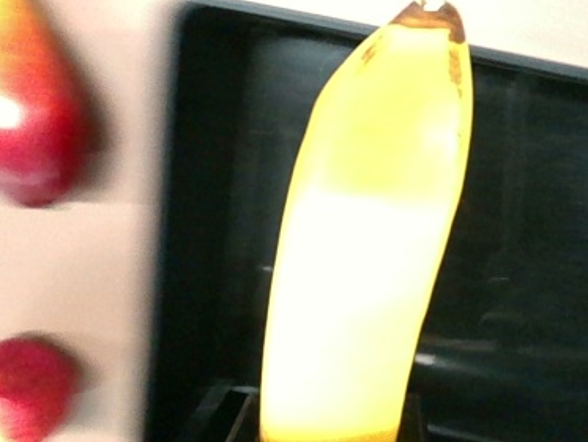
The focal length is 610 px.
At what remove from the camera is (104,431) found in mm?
427

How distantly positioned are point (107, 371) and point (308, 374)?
1.025 feet

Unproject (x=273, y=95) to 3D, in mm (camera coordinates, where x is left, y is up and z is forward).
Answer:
(10, 67, 327)

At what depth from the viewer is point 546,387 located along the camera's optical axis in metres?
0.346

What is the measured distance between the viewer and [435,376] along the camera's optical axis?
35.9 centimetres

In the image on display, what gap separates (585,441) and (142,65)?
1.096 ft

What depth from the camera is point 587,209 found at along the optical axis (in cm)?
30.8

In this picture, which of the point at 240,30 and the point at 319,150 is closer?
the point at 319,150

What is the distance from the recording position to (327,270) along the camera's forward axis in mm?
121

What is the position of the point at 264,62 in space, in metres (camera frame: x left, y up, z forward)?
(0.015, 0.083, 0.322)

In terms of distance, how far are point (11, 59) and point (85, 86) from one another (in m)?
0.046

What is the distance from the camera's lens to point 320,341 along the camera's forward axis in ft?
0.411

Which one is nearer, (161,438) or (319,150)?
(319,150)

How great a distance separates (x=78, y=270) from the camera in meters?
0.388

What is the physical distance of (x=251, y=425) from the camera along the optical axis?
0.480 feet

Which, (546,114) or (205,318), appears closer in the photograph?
(546,114)

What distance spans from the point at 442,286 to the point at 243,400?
0.142 meters

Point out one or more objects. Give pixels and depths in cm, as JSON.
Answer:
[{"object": "yellow banana", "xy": [369, 253], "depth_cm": 11.9}, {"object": "red-and-yellow mango", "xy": [7, 98], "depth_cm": 30.4}]
